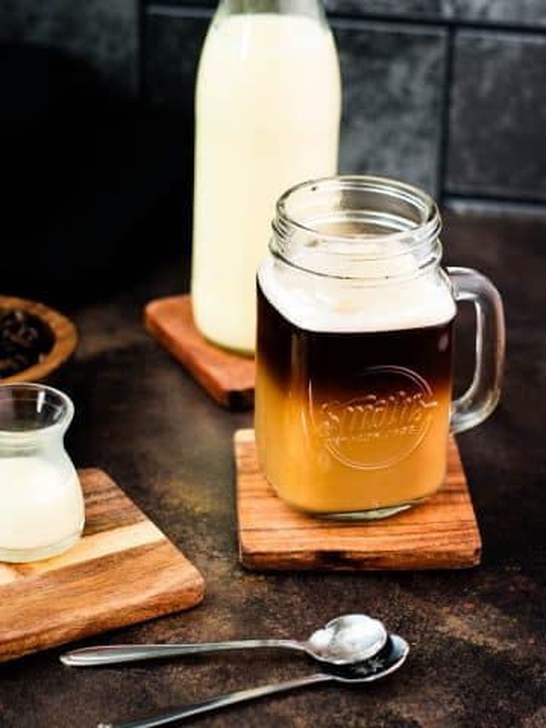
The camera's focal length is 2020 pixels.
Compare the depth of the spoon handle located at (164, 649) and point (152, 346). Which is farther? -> point (152, 346)
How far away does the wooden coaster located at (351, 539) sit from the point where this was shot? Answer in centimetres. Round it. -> 82
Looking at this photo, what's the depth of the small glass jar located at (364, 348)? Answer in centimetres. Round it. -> 79
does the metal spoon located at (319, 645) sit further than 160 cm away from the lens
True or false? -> False
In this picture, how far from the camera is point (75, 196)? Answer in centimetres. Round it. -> 112
